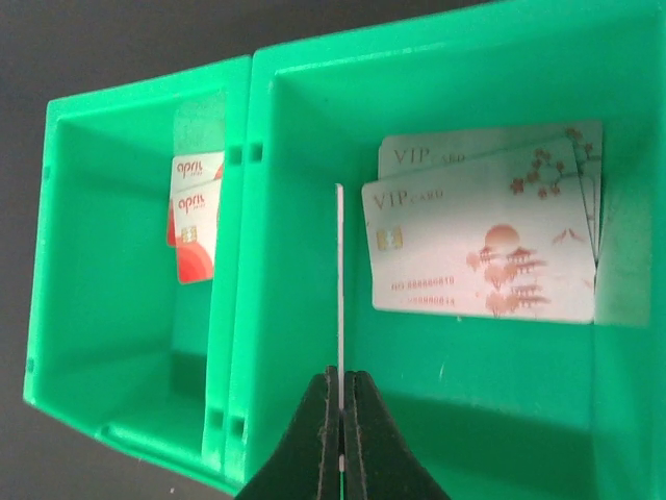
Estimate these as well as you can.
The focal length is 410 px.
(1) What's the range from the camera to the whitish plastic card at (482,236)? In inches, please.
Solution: Seen from the camera, the whitish plastic card at (482,236) lies at a depth of 6.6 inches.
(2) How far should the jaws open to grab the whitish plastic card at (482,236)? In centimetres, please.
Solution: The whitish plastic card at (482,236) has a width of 8.5 centimetres.
